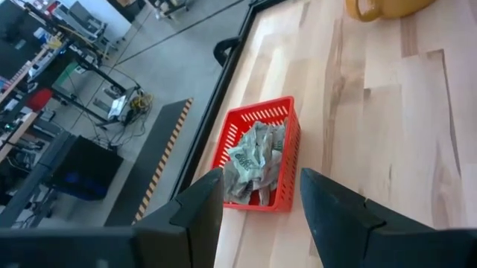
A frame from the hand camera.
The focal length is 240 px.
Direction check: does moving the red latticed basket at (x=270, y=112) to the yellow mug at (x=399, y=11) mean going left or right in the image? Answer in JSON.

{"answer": "right"}

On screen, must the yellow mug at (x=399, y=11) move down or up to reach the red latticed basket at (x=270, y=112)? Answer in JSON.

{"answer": "down"}

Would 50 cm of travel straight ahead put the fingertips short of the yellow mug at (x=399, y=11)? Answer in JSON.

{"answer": false}

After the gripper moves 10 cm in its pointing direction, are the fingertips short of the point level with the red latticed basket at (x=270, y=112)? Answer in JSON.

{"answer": true}

